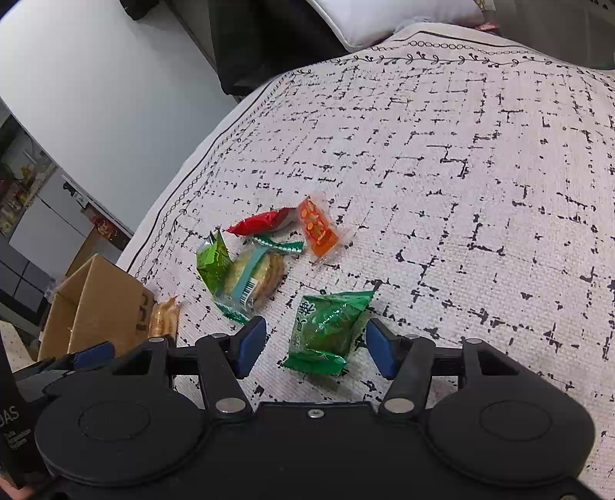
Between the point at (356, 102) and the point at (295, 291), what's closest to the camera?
point at (295, 291)

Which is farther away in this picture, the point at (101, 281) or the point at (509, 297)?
point at (101, 281)

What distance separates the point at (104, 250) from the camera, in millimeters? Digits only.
1660

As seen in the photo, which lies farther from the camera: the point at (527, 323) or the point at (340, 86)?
point at (340, 86)

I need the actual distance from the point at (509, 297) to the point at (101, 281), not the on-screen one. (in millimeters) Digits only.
340

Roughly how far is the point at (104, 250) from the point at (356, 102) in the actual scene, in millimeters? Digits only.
2076

